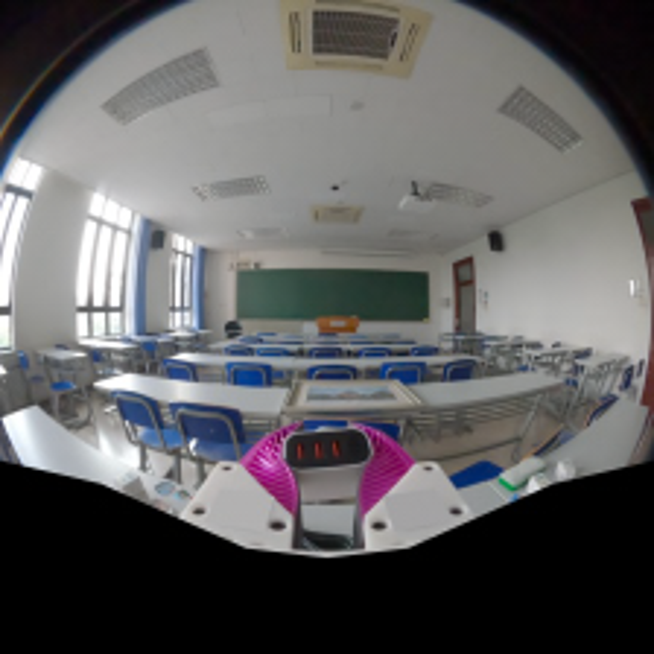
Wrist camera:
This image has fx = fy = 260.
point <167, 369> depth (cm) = 176.5
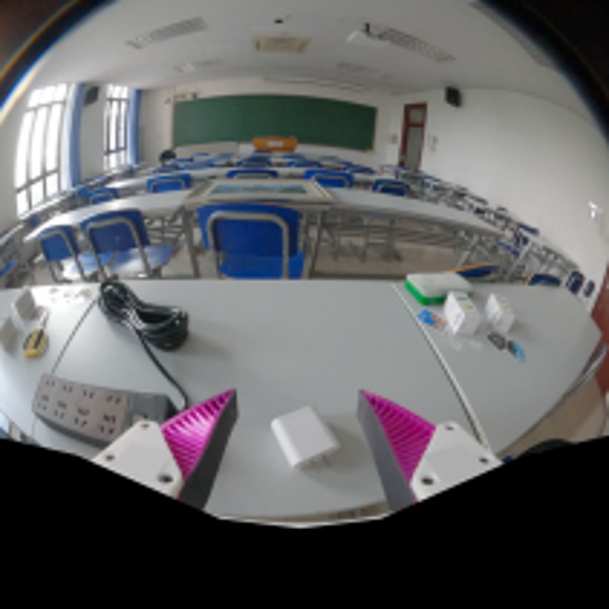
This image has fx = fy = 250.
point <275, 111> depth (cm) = 500.4
